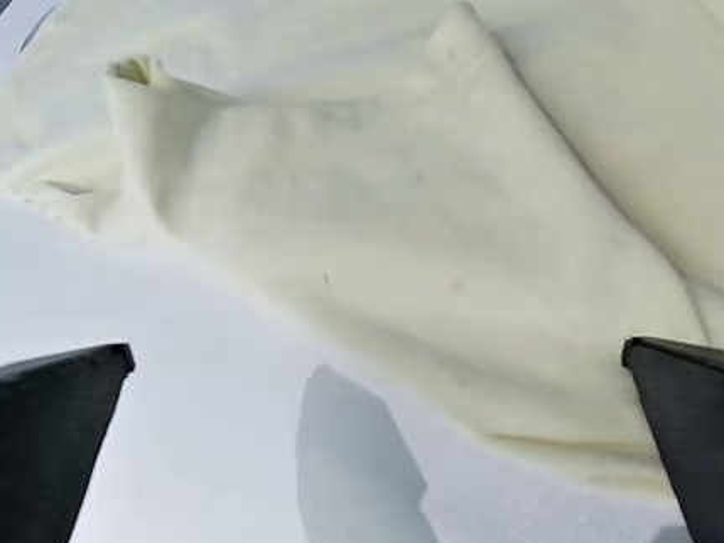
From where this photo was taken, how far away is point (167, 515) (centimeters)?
14.0

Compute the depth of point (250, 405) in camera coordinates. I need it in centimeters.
14.8

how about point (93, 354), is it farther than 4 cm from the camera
Yep

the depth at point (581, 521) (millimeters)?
93

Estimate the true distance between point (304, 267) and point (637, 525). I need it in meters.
0.106

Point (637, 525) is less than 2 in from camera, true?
Nope

